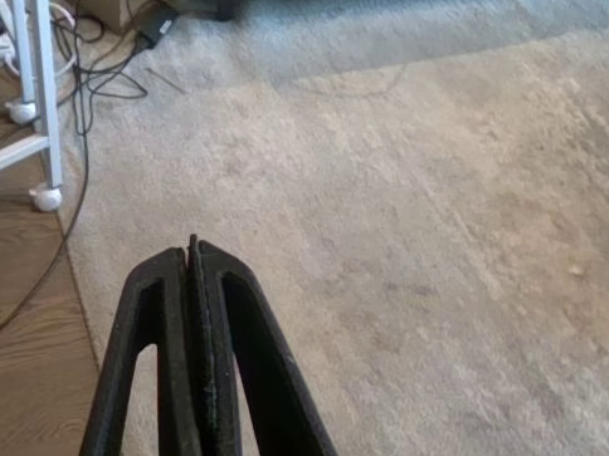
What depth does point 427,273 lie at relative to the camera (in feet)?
4.690

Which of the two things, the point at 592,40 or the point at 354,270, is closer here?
the point at 354,270

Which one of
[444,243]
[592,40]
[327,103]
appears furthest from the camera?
[592,40]

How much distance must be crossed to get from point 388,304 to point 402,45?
693mm

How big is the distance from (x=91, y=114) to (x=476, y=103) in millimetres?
763

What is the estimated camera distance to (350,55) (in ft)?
5.878

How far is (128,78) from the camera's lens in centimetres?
163.6

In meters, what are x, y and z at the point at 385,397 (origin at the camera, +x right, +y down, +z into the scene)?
(0.115, 0.256, 1.251)

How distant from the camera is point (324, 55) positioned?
177.8 cm

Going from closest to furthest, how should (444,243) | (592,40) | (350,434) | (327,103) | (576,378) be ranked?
(350,434) < (576,378) < (444,243) < (327,103) < (592,40)

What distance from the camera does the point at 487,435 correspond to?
1.241 meters

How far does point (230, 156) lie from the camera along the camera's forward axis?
1.536 meters

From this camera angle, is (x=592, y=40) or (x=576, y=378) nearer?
(x=576, y=378)

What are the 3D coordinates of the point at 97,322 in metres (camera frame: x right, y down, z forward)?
(-0.324, 0.146, 1.233)

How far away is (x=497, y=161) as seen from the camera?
5.388 feet

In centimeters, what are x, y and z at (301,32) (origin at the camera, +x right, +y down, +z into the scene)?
(-1.9, -41.6, 182.0)

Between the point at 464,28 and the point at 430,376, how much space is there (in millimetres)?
912

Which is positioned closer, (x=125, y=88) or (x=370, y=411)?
(x=370, y=411)

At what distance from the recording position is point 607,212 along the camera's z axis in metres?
1.601

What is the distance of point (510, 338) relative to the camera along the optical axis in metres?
1.367

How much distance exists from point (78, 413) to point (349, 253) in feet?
1.789

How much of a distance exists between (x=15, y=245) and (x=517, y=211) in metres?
0.888

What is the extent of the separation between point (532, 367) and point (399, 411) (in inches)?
9.30
